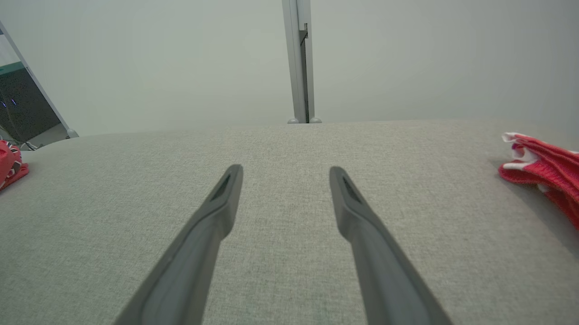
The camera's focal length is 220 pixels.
pixel [223, 92] camera range: 69.6 centimeters
farther from camera (pixel [164, 141] vs pixel [336, 50]): pixel [336, 50]
pixel [290, 63] depth estimate: 61.5 centimeters
pixel [378, 125] depth from viewpoint: 37.1 centimeters
line length pixel [290, 63] to pixel [164, 141]: 39.2 centimeters
lens-to-pixel [331, 301] distance: 14.9 centimeters
3D distance between pixel [331, 301] and pixel [223, 92]: 67.0 centimeters
